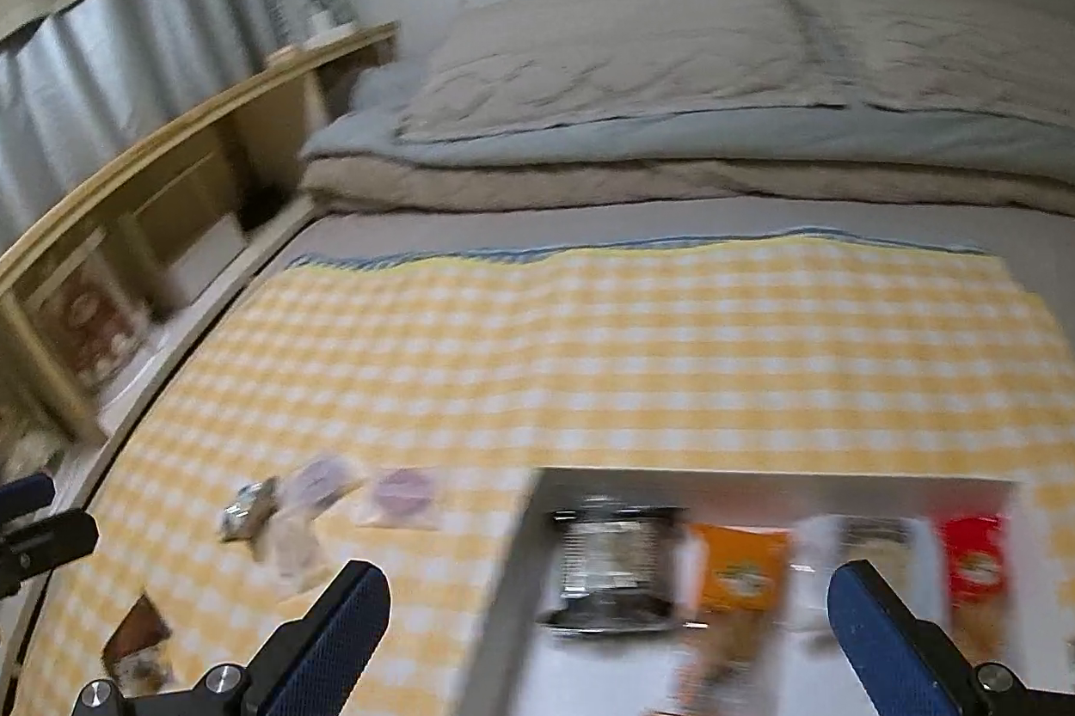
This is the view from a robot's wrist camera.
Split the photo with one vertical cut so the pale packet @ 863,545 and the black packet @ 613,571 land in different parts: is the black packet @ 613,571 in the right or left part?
Left.
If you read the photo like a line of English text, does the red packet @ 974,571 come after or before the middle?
After.
